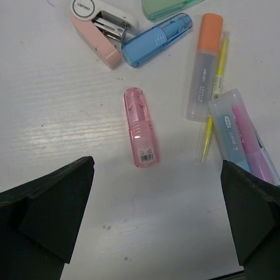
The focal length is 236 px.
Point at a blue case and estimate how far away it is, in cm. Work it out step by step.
Pixel: (156, 39)
Endpoints: (125, 59), (189, 16)
Size in the image = sqrt((189 - 125)^2 + (59 - 16)^2) = 77 px
Real size: about 8.5 cm
Distance from the camera = focal length * real size / size in the image = 236 * 8.5 / 77 = 26.1 cm
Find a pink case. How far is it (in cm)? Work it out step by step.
Pixel: (140, 127)
Endpoints: (134, 87), (147, 166)
Size in the image = sqrt((147 - 134)^2 + (166 - 87)^2) = 80 px
Real size: about 8.4 cm
Distance from the camera = focal length * real size / size in the image = 236 * 8.4 / 80 = 24.8 cm
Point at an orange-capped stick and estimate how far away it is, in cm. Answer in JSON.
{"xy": [204, 68], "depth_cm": 25.2}
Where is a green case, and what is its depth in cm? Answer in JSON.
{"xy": [171, 3], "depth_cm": 25.1}
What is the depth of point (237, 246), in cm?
11.5
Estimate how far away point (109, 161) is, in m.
0.250
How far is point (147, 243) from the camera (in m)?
0.255
